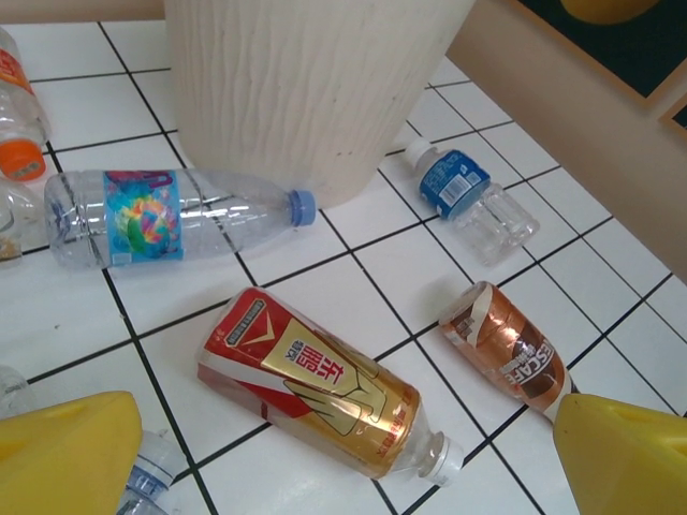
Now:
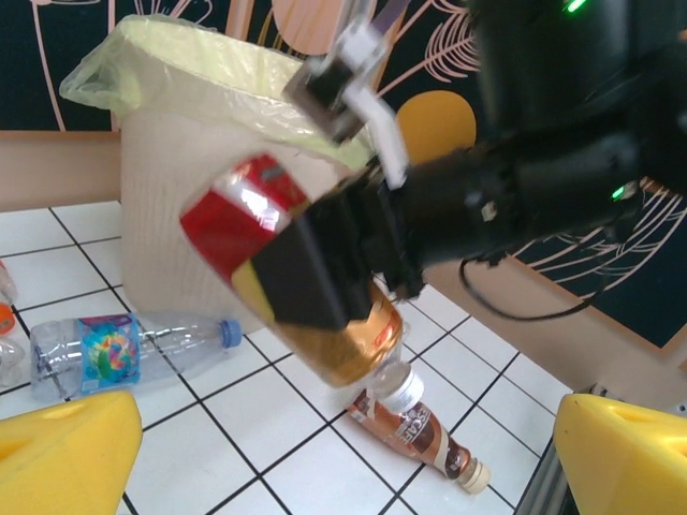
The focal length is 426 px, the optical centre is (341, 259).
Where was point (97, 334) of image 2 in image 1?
[125, 195]
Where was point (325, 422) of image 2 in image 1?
[409, 334]
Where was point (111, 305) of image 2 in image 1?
[163, 155]
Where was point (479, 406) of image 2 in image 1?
[608, 338]
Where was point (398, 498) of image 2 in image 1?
[489, 444]
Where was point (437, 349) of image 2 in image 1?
[563, 256]
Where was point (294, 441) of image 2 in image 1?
[368, 354]
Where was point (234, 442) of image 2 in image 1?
hidden
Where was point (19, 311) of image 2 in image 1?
[56, 152]
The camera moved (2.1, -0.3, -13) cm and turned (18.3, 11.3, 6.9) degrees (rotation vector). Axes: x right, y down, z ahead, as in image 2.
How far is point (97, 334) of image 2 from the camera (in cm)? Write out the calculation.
Same point in image 1: (125, 195)
Lens distortion: small
Without the rotation = (125, 195) rotated by (-18.3, -11.3, -6.9) degrees = (3, 369)
Parallax in x = 3 - 97 = -94 px
Pixels from centre = 3 - 341 = -338 px
Depth = (focal length * move right - pixels from centre * move ahead) / parallax = (426 * 2.1 - (-338) * (-13)) / (-94) = (894.6 - 4394) / (-94) = -3499.4 / (-94) = 37.2 cm
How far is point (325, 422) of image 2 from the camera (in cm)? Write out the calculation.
Same point in image 1: (409, 334)
Lens distortion: small
Without the rotation = (409, 334) rotated by (-18.3, -11.3, -6.9) degrees = (345, 481)
Parallax in y = 481 - 422 = 59 px
Pixels from centre = 481 - 259 = 222 px
Depth = (focal length * move down - pixels from centre * move ahead) / parallax = (426 * (-0.3) - 222 * (-13)) / 59 = (-127.8 - (-2886)) / 59 = 2758.2 / 59 = 46.7 cm
